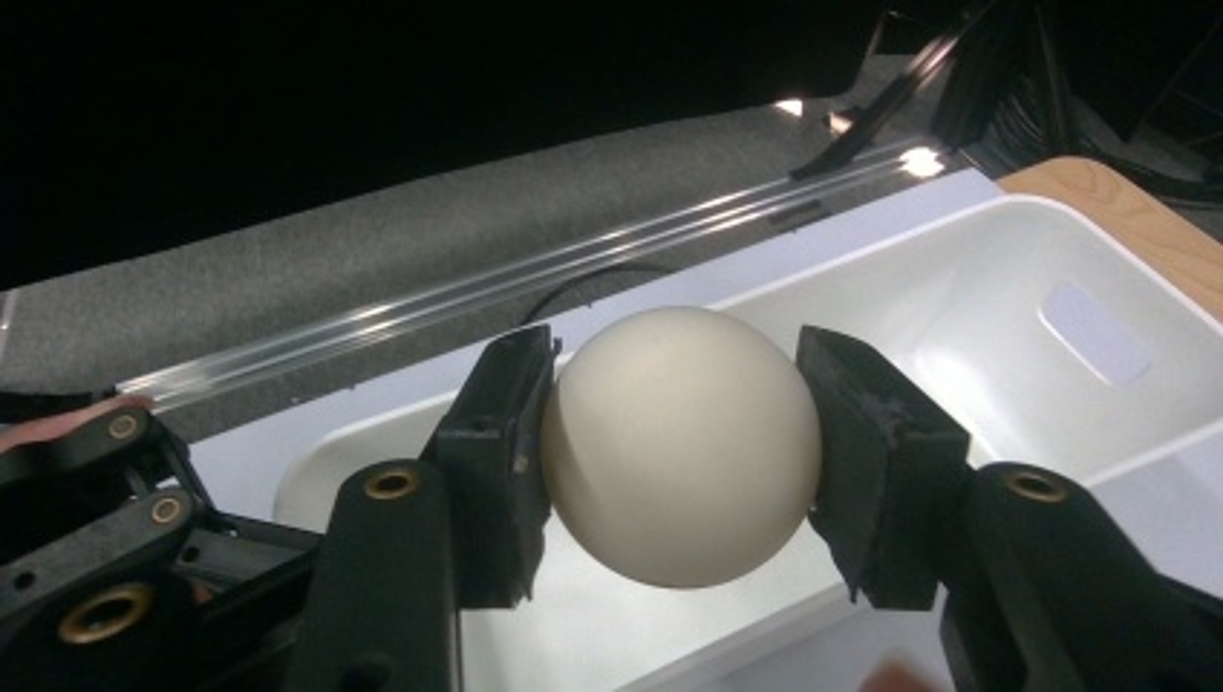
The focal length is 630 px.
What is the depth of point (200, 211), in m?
1.048
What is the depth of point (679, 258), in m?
1.204
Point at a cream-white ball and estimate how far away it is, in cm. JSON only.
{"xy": [679, 439], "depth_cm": 7.9}
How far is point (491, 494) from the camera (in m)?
0.071
